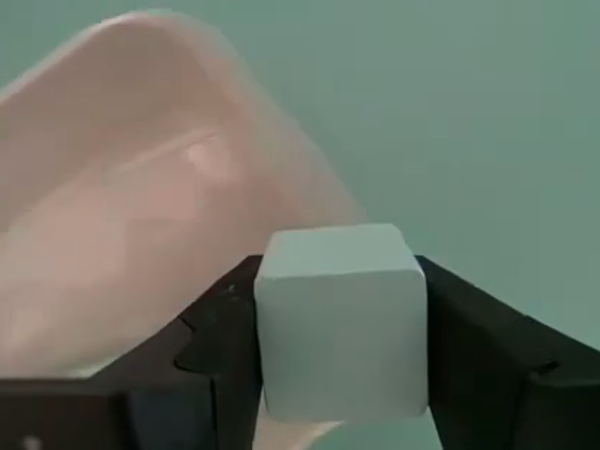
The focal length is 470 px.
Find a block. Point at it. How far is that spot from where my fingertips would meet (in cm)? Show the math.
Where the fingertips would meet: at (334, 278), depth ~ 11.0 cm
Block: at (339, 283), depth ~ 8.1 cm
Ahead = object depth - fingertip depth = 8.1 - 11.0 = -2.9 cm
Right of the fingertips ~ -0.2 cm
Down from the fingertips ~ -0.4 cm
Distance = sqrt(ahead**2 + right**2 + down**2) = sqrt((-2.9)**2 + (-0.2)**2 + (-0.4)**2) = 2.9 cm
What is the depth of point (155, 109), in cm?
20.1
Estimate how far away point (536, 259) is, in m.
0.24
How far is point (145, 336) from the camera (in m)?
0.21
